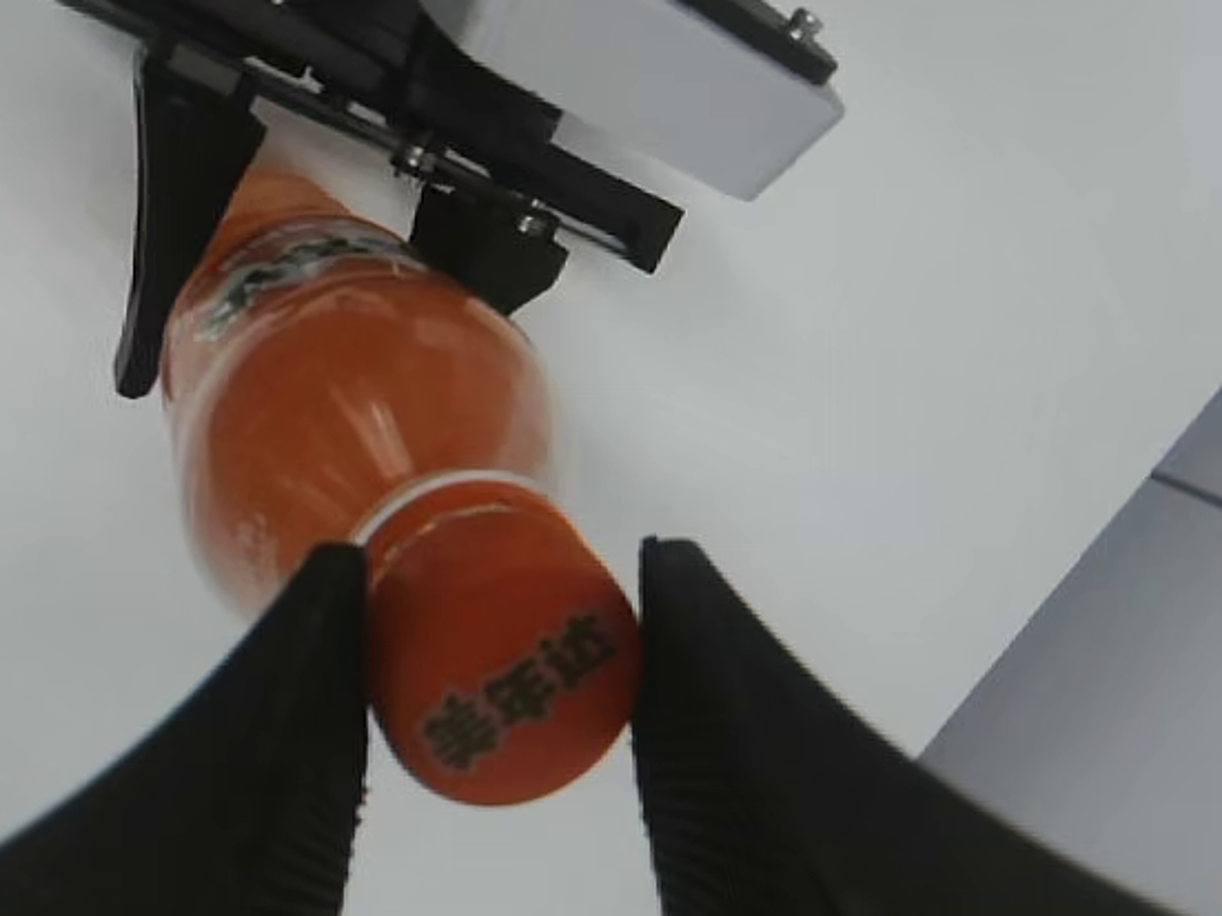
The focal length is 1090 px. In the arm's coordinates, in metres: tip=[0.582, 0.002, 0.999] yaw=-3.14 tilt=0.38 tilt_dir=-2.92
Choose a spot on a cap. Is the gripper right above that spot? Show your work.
Cap: at (500, 675)
Spot straight below the gripper: (507, 630)
Gap right in the image ≈ -0.006 m
Gap up in the image ≈ 0.002 m
Image right, in the arm's axes = (cos(yaw), sin(yaw)) = (cos(-3.14), sin(-3.14)) = (-1.000, -0.002)
Image up, in the arm's axes = (-sin(yaw), cos(yaw)) = (0.002, -1.000)
Move = gap right × image right + gap up × image up = -0.006 × (-1.000, -0.002) + 0.002 × (0.002, -1.000) = (0.006, -0.002) m
Goal = tip + move = (0.582, 0.002) + (0.006, -0.002) = (0.588, 0.000) m
Length of the move = √(0.006² + (-0.002)²) = 0.006 m
Lined up (within 0.02 m)? 0.006 < 0.02, so yes
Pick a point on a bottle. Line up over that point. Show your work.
Bottle: at (349, 400)
Spot straight below the gripper: (507, 630)
Gap right in the image ≈ -0.008 m
Gap up in the image ≈ 0.016 m
Image right, in the arm's axes = (cos(yaw), sin(yaw)) = (cos(-3.14), sin(-3.14)) = (-1.000, -0.002)
Image up, in the arm's axes = (-sin(yaw), cos(yaw)) = (0.002, -1.000)
Move = gap right × image right + gap up × image up = -0.008 × (-1.000, -0.002) + 0.016 × (0.002, -1.000) = (0.008, -0.016) m
Goal = tip + move = (0.582, 0.002) + (0.008, -0.016) = (0.590, -0.014) m
Length of the move = √(0.008² + (-0.016)²) = 0.018 m
Lined up already (within 0.02 m)? 0.018 < 0.02, so yes
